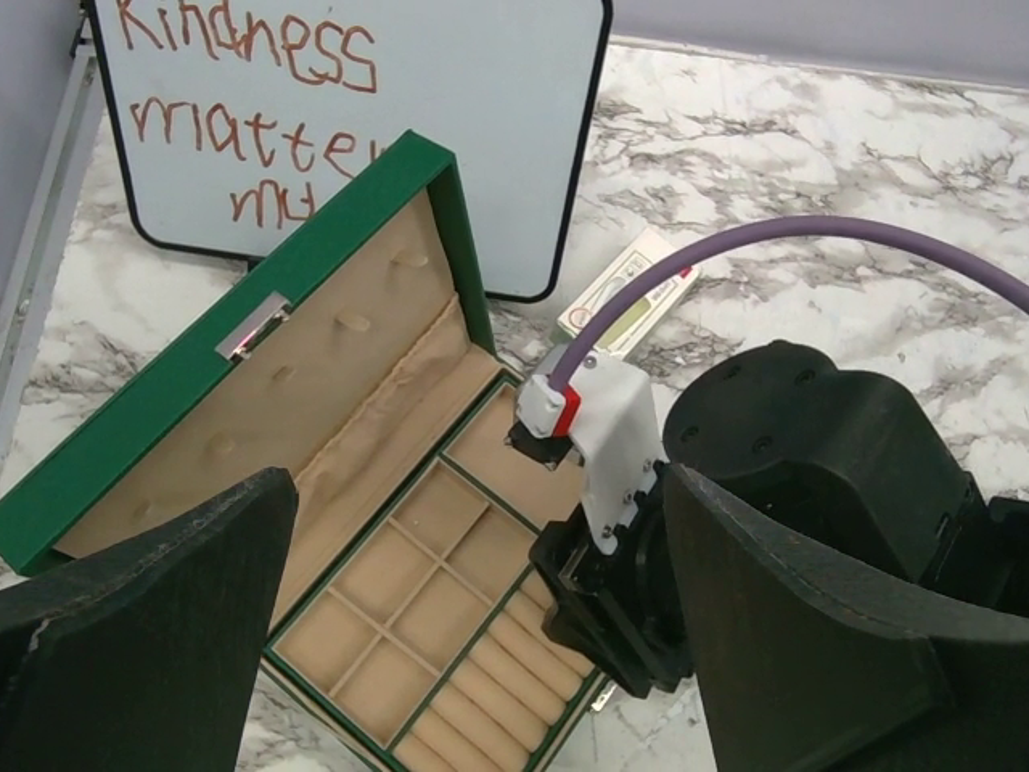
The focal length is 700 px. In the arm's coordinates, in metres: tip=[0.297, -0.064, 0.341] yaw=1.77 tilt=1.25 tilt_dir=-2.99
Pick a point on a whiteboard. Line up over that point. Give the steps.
Whiteboard: pixel (266, 89)
Where the gripper would land: (436, 599)
Gap right in the picture: about -0.115 m
Gap up in the picture: about 0.290 m
Picture right, in the arm's axes = (cos(yaw), sin(yaw)) = (cos(1.77), sin(1.77)) = (-0.198, 0.980)
Picture up, in the arm's axes = (-sin(yaw), cos(yaw)) = (-0.980, -0.198)
Move = gap right * picture right + gap up * picture up = -0.115 * (-0.198, 0.980) + 0.290 * (-0.980, -0.198) = (-0.261, -0.170) m
Target = tip + move = (0.297, -0.064) + (-0.261, -0.170) = (0.036, -0.234) m
Length of the move = sqrt((-0.261)^2 + (-0.170)^2) = 0.311 m
Lined up already (within 0.02 m)? 0.311 >= 0.02, so no
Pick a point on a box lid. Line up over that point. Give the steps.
Box lid: pixel (34, 515)
Where the gripper would land: (436, 599)
Gap right in the picture: about -0.142 m
Gap up in the picture: about 0.012 m
Picture right, in the arm's axes = (cos(yaw), sin(yaw)) = (cos(1.77), sin(1.77)) = (-0.198, 0.980)
Picture up, in the arm's axes = (-sin(yaw), cos(yaw)) = (-0.980, -0.198)
Move = gap right * picture right + gap up * picture up = -0.142 * (-0.198, 0.980) + 0.012 * (-0.980, -0.198) = (0.016, -0.142) m
Target = tip + move = (0.297, -0.064) + (0.016, -0.142) = (0.313, -0.206) m
Length of the move = sqrt(0.016^2 + (-0.142)^2) = 0.143 m
Lined up already (within 0.02 m)? 0.143 >= 0.02, so no
